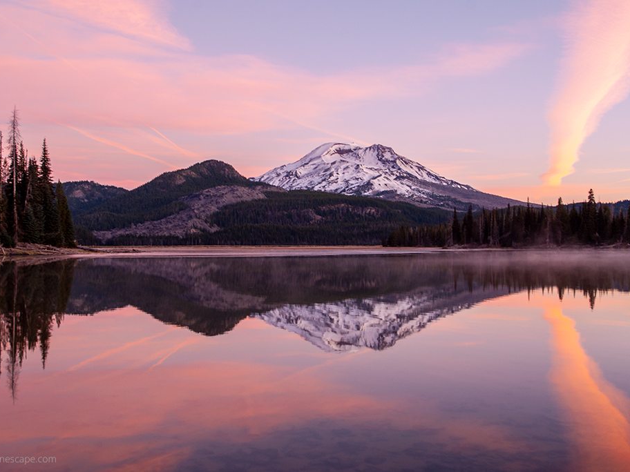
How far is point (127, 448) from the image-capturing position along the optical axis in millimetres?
7501

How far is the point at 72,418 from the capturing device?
28.7 ft

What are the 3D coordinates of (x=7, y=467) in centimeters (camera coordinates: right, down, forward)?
(-405, 305, 694)

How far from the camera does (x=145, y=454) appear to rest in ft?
23.9

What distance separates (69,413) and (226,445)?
3.29 meters

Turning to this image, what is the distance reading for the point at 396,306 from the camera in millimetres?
22833

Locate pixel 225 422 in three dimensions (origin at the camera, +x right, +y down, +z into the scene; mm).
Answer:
(-1439, 3012, 8447)

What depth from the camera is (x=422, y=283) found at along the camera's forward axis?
1340 inches

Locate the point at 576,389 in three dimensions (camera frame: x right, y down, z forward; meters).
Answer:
(5.17, 3.04, 10.29)

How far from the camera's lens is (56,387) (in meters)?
10.6

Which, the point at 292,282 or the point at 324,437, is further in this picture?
the point at 292,282

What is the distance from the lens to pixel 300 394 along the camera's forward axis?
33.1 feet

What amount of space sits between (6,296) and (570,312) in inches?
993

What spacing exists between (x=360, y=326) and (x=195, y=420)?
990cm

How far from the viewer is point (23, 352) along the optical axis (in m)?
13.7

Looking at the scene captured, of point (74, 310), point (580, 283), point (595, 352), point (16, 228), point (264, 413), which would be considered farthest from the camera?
point (16, 228)

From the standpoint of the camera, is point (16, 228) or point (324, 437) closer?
point (324, 437)

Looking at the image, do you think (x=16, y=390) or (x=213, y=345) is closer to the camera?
(x=16, y=390)

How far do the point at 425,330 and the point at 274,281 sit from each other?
21.4 metres

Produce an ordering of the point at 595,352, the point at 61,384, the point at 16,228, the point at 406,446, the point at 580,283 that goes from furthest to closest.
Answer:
the point at 16,228
the point at 580,283
the point at 595,352
the point at 61,384
the point at 406,446

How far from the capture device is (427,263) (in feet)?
202

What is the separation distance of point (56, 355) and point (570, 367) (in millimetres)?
12777

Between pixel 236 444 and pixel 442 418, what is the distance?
11.1 ft
